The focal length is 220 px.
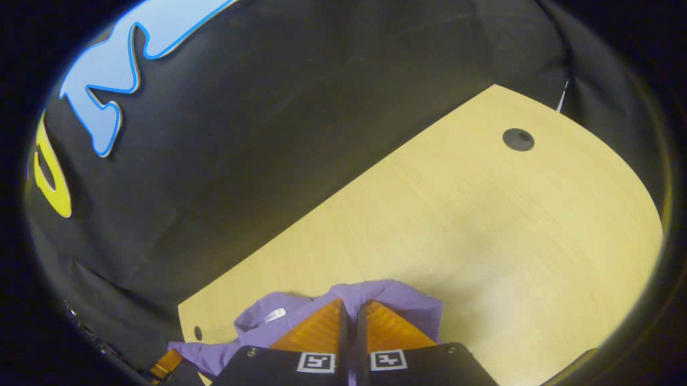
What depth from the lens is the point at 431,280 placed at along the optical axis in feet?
0.739

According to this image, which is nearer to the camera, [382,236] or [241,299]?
[382,236]

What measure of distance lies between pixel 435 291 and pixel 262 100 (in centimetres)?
32.3

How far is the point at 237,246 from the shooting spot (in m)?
0.389

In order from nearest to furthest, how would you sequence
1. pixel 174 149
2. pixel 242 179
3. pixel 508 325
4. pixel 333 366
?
pixel 333 366 → pixel 508 325 → pixel 174 149 → pixel 242 179

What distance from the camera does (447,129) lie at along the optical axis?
1.144 feet

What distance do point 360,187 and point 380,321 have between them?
0.916 ft

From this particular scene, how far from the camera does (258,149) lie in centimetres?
27.5

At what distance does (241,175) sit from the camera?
29.2 centimetres

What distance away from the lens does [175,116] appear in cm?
19.4

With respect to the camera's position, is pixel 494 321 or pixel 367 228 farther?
pixel 367 228

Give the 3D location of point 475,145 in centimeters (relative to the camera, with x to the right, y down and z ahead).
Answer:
(21.1, -9.4, 30.5)

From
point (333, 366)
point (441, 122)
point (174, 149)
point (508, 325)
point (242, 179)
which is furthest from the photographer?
point (441, 122)

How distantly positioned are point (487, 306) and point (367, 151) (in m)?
0.300

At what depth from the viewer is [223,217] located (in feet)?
1.086

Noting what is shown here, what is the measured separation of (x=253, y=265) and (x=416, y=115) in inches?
16.70

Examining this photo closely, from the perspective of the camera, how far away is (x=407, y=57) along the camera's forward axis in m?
0.251

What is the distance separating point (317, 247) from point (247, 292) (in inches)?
7.28

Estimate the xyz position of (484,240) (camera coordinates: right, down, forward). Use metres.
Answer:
(0.171, 0.059, 0.223)

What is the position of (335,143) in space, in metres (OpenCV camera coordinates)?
(-0.011, -0.082, 0.315)

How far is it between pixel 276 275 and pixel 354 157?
0.845 feet

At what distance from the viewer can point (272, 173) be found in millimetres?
309
